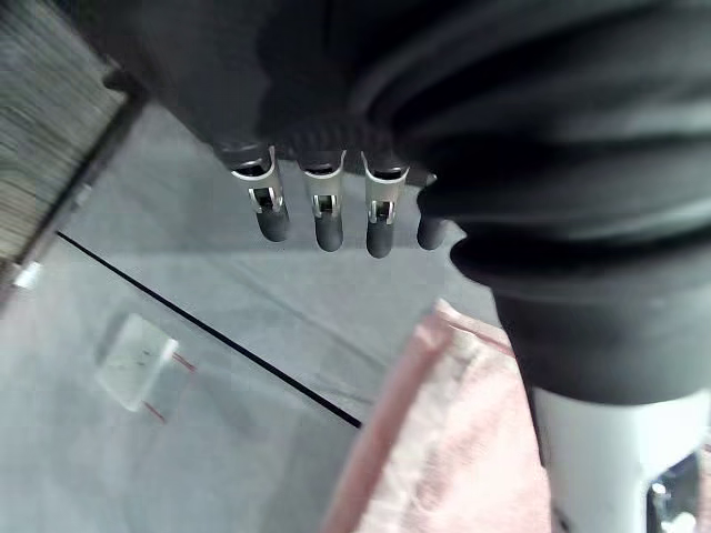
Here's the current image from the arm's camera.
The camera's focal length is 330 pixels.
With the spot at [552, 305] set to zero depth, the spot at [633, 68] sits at -21 millimetres.
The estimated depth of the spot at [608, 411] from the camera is 61 millimetres.
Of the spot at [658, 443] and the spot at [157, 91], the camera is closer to the spot at [658, 443].
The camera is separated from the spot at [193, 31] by 62 millimetres.
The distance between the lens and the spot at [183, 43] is 65 millimetres.
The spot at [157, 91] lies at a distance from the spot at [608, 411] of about 120 millimetres.
